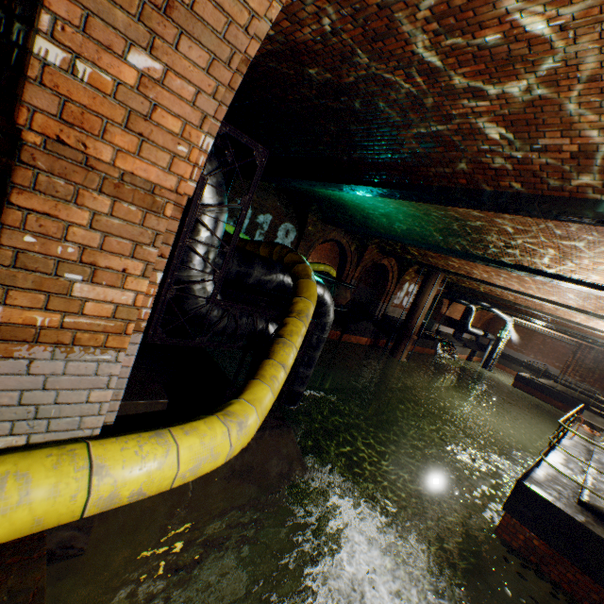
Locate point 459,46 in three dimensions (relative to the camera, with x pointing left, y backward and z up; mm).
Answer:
(-1480, -2844, 2404)

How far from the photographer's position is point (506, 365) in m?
35.5

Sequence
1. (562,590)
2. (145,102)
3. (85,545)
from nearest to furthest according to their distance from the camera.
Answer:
(145,102), (85,545), (562,590)

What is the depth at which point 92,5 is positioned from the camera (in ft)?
3.87

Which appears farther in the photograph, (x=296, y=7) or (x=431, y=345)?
(x=431, y=345)

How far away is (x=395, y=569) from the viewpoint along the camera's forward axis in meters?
8.82

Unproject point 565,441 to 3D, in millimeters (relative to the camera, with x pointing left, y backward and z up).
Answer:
(-8809, -10086, -4649)

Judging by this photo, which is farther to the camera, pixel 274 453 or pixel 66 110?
pixel 274 453

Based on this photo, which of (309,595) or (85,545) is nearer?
(85,545)

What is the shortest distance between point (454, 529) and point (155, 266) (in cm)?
1442

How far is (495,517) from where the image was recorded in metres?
6.49

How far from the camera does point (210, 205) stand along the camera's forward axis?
3.63 metres

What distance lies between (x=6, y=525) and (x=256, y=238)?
43.7 feet

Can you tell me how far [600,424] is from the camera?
16.7m

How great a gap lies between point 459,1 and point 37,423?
420 cm

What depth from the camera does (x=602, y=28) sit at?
2227 mm

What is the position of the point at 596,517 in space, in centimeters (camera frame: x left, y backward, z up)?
(-544, -557, -397)

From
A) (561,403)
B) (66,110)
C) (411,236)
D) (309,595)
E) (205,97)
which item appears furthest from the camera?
(561,403)

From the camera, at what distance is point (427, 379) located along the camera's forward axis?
27.7 meters

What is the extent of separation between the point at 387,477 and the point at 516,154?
45.9 feet

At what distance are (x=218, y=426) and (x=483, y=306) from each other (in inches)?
1058

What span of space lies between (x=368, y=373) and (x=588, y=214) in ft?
58.6

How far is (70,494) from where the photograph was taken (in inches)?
61.5
